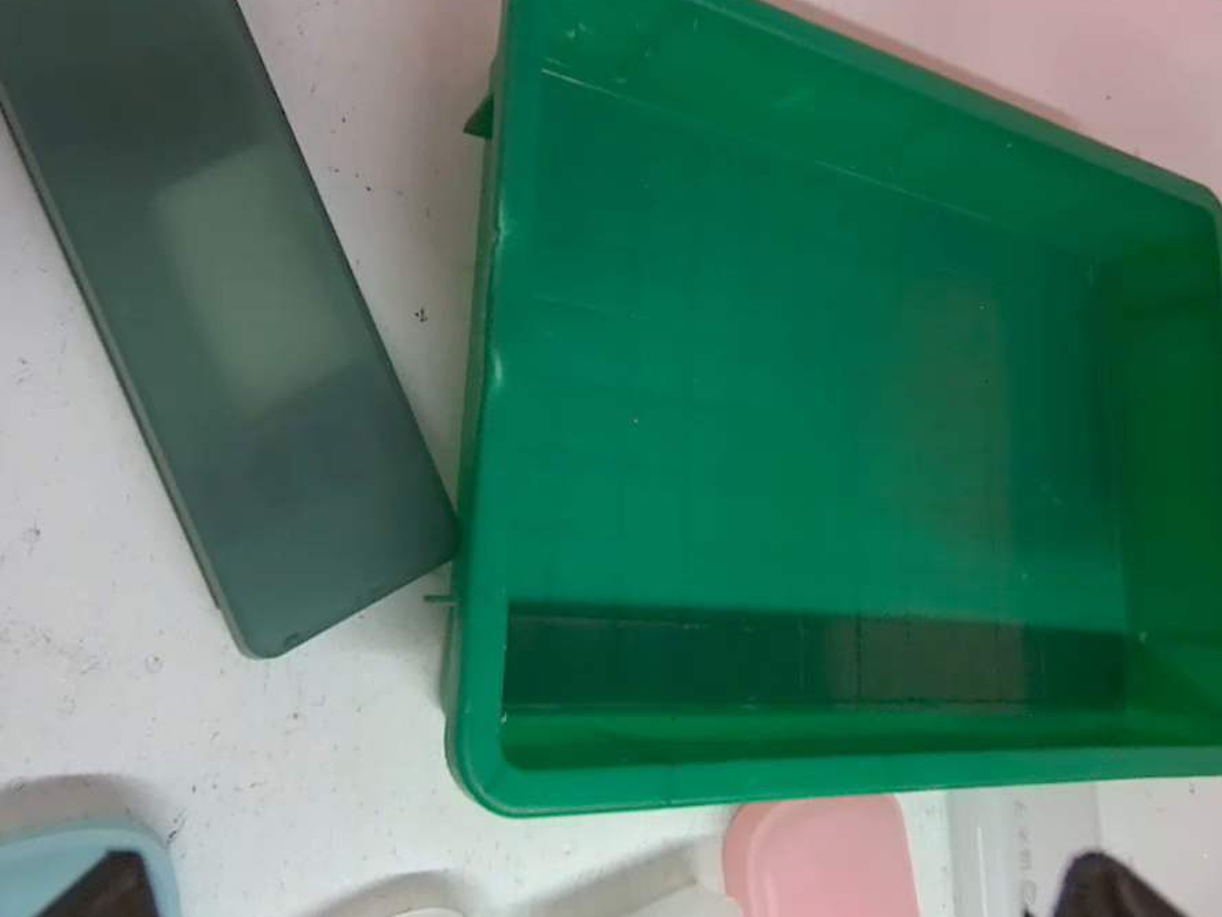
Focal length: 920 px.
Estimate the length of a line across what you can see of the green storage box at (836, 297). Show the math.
Actual size ≈ 24.2 cm
Endpoints: (821, 30), (866, 791)
Size in pixels = √((866 − 821)² + (791 − 30)²) = 762 px
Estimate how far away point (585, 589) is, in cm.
31.8
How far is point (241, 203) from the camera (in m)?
0.27
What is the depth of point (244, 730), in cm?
26.5
